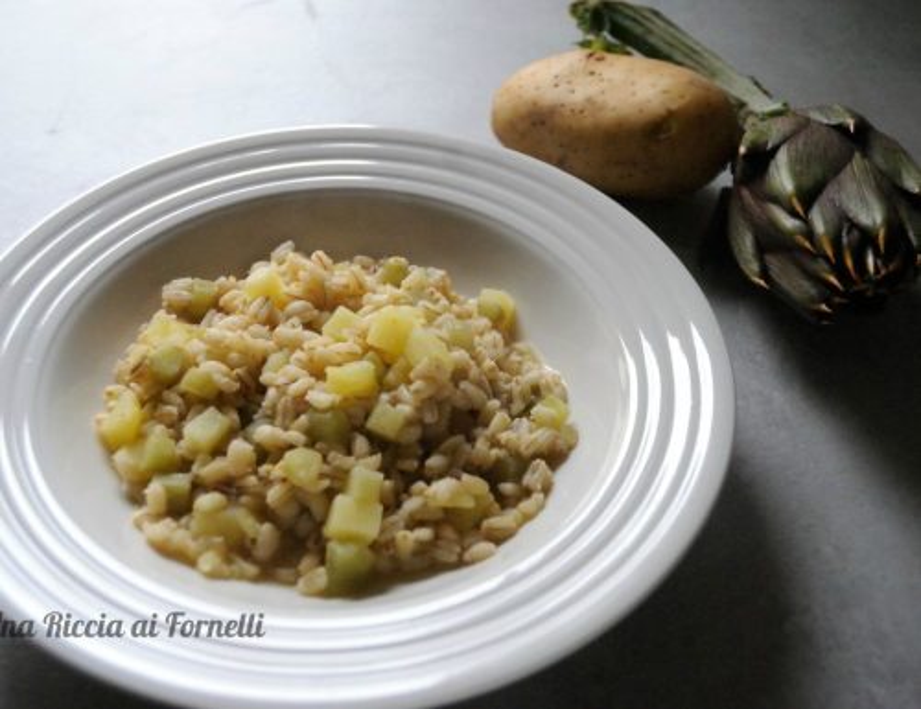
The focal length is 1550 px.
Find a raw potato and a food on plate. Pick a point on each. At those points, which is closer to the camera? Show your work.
Raw potato: pixel (617, 122), depth ≈ 58.8 cm
Food on plate: pixel (332, 424), depth ≈ 47.8 cm
Comparison: 47.8 < 58.8
Closer to the camera: food on plate
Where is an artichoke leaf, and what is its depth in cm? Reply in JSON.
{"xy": [745, 240], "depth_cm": 57.8}
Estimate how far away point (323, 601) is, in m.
0.456
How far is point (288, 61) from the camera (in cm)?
73.0
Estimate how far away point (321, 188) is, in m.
0.568
